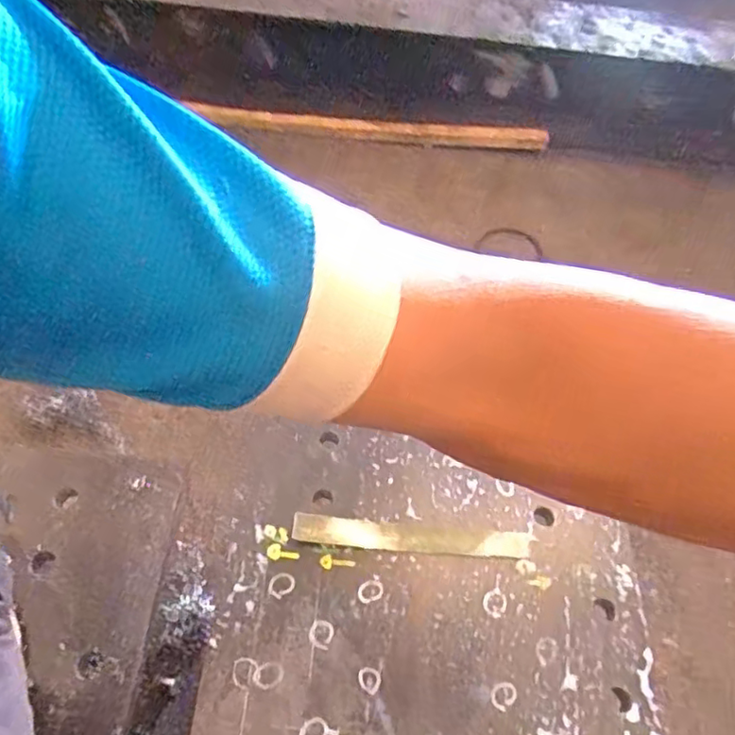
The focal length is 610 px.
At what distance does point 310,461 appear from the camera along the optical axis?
76.9 centimetres

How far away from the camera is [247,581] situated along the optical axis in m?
0.672

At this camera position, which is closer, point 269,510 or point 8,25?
point 8,25

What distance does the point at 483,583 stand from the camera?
0.693 metres

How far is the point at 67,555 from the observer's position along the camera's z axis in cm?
67.5

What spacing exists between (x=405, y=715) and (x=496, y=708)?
94 millimetres

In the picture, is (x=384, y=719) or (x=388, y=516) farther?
(x=388, y=516)

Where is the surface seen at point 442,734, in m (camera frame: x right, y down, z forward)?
(0.074, 0.362, 0.595)

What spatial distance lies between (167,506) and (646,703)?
0.562 metres

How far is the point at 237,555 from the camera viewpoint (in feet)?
2.262

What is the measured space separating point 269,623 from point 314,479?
17.7 cm

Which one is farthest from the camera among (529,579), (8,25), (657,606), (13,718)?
(657,606)

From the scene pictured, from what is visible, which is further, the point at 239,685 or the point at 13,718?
the point at 239,685

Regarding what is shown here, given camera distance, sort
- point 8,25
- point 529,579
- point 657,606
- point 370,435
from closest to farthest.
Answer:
point 8,25 → point 529,579 → point 370,435 → point 657,606

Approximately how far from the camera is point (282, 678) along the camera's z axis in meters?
0.617

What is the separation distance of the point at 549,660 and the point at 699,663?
3.725ft

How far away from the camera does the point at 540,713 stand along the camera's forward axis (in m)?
0.614

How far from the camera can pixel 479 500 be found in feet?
2.469

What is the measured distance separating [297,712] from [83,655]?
8.91 inches

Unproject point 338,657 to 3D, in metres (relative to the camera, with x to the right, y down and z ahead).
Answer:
(-0.030, 0.303, 0.631)

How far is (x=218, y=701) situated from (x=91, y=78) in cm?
60.6

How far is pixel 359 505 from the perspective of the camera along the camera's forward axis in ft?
2.423

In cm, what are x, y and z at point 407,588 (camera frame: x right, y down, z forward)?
(4.5, 24.9, 68.1)
